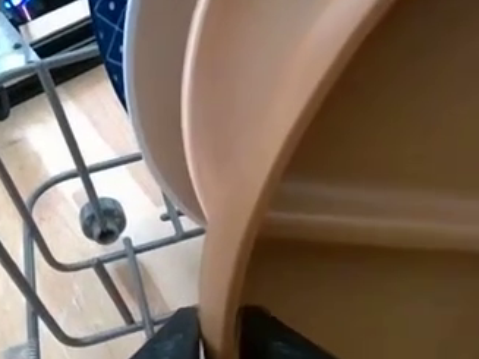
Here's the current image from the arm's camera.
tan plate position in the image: x=412, y=179
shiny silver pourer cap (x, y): not visible
